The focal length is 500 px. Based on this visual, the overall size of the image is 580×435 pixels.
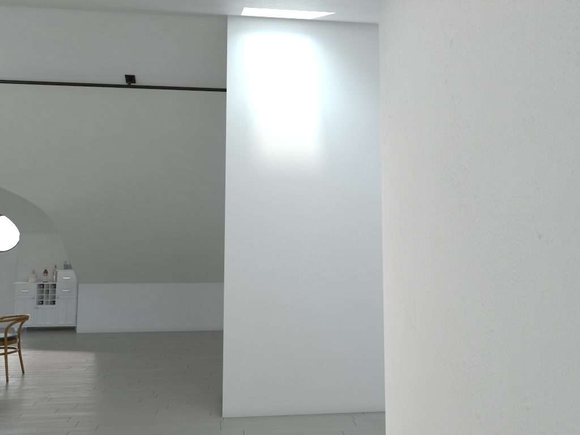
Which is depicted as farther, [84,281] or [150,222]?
[84,281]

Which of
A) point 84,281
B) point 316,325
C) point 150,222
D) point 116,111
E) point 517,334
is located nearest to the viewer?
point 517,334

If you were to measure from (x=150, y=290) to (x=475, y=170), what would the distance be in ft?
29.5

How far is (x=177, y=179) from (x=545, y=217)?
693 centimetres

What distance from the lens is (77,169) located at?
285 inches

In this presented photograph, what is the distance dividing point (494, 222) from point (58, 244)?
33.9 ft

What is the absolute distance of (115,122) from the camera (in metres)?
6.67

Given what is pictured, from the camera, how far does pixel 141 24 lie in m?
5.67

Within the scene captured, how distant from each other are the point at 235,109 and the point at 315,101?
2.62 ft

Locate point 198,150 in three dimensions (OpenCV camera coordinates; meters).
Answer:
(-1.30, -0.73, 7.15)

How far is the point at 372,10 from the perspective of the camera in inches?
127

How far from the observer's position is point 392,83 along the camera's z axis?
1.93m

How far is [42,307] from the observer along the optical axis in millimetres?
9463

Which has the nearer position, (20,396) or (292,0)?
(292,0)

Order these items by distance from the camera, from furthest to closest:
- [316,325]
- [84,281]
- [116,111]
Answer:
[84,281] → [116,111] → [316,325]

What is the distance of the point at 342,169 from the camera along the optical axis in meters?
4.95

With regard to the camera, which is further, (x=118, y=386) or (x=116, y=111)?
(x=116, y=111)

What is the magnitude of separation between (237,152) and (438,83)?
3.47 m

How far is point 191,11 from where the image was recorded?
4506 millimetres

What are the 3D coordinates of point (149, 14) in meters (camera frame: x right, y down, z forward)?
(-1.56, -2.09, 5.59)

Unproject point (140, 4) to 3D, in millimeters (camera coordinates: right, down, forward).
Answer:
(-1145, -1521, 3852)

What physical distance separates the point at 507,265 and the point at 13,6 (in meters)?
5.96

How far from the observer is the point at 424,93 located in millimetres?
1615
